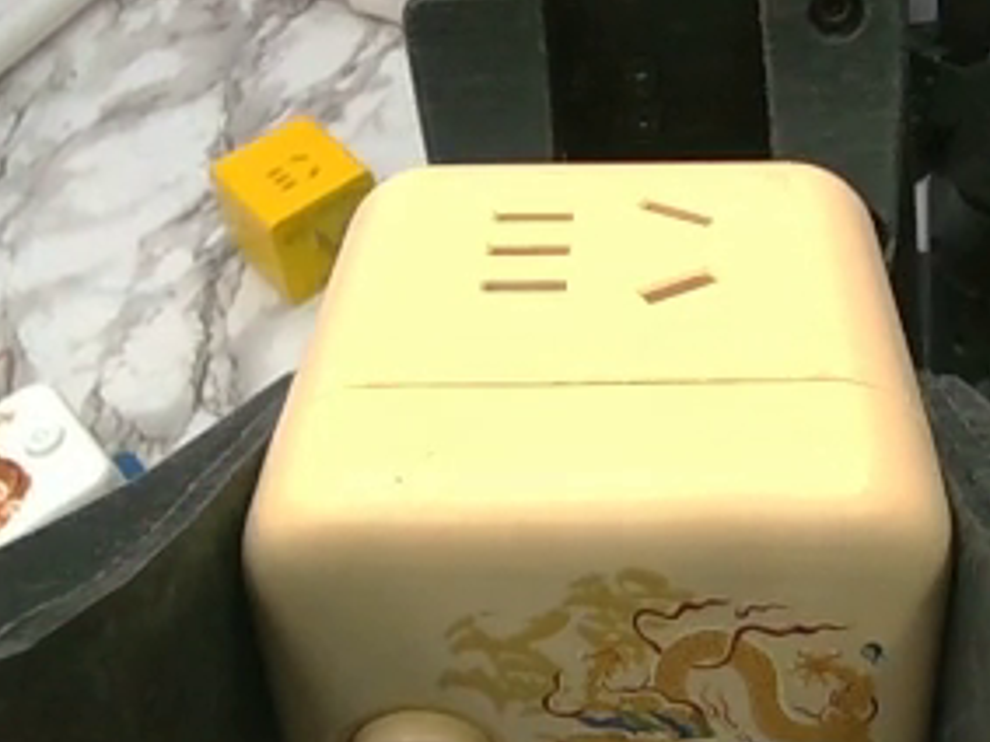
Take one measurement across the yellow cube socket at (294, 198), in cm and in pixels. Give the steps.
Actual size ≈ 7.4 cm
Opposite edges: (241, 252), (345, 148)
Apparent size = √((345 - 241)² + (252 - 148)²) = 147 px
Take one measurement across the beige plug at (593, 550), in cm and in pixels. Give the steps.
Actual size ≈ 5.3 cm
Opposite edges: (246, 558), (945, 543)
Apparent size = √((945 - 246)² + (558 - 543)²) = 699 px
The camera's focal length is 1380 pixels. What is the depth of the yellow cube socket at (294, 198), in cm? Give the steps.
Distance = focal length · actual size / apparent size = 1380 · 7.4 / 147 = 69.5 cm
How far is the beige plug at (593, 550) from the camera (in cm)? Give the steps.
Distance = focal length · actual size / apparent size = 1380 · 5.3 / 699 = 10.5 cm
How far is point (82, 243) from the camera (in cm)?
71.7
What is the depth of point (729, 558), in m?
0.10
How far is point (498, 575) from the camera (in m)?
0.10
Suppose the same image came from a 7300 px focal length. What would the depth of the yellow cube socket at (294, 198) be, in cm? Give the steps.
Distance = focal length · actual size / apparent size = 7300 · 7.4 / 147 = 367.5 cm
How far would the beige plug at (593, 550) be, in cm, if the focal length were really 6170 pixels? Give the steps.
Distance = focal length · actual size / apparent size = 6170 · 5.3 / 699 = 46.8 cm
